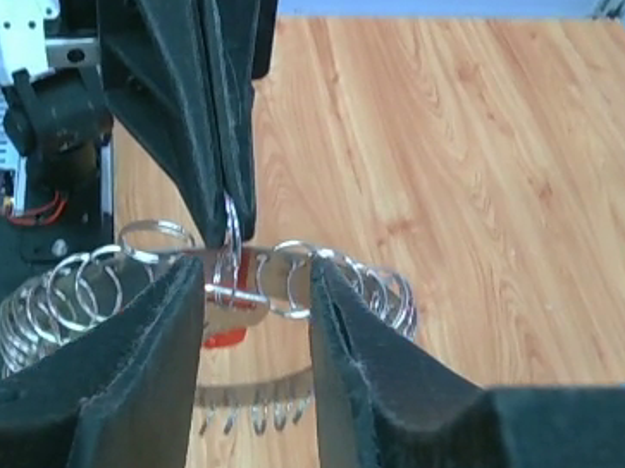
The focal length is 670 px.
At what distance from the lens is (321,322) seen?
0.120 metres

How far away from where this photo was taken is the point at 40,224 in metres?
0.607

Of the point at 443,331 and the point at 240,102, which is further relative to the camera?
the point at 443,331

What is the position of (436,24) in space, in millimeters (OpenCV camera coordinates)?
(164, -278, 878)

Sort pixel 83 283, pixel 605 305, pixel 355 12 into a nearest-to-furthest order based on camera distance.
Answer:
pixel 83 283 → pixel 605 305 → pixel 355 12

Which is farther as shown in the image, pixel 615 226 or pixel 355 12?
pixel 355 12

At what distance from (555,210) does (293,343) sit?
0.336 m

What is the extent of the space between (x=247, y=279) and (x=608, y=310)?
1.909 feet

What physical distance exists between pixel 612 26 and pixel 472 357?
58.8 centimetres

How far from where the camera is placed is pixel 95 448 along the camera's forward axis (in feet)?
0.217

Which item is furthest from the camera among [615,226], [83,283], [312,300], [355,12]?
[355,12]

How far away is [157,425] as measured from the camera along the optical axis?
98 mm

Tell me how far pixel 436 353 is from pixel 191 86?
1.605 feet

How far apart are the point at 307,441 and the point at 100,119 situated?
31.4cm

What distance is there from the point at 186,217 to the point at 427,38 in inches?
16.41

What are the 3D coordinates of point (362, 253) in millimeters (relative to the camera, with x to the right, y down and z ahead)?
(48, 19, 665)

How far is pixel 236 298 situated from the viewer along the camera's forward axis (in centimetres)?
19.5

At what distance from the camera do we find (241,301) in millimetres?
196

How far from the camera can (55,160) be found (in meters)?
0.575

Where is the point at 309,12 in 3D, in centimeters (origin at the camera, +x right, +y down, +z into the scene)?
(-0.5, -30.9, 91.8)

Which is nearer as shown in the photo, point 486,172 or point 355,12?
point 486,172

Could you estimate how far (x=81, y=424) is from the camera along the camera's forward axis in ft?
0.208

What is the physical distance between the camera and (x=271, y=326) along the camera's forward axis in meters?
0.605
